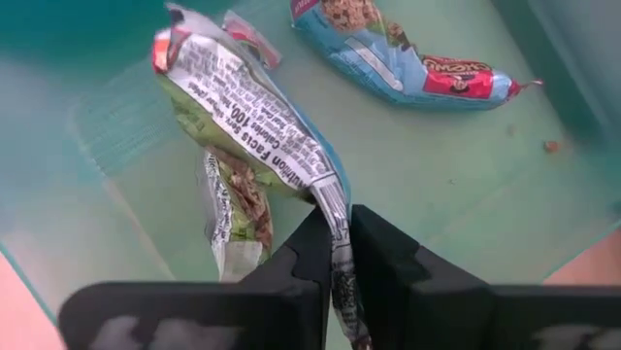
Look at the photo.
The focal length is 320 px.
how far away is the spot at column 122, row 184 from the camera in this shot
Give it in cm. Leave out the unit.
16.5
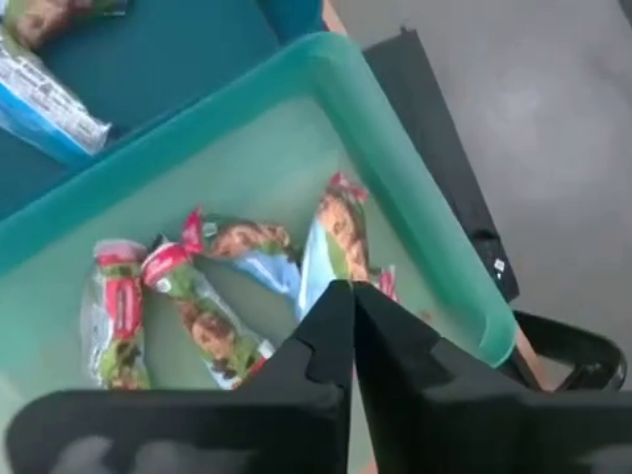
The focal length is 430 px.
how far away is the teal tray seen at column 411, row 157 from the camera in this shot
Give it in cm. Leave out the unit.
20.9
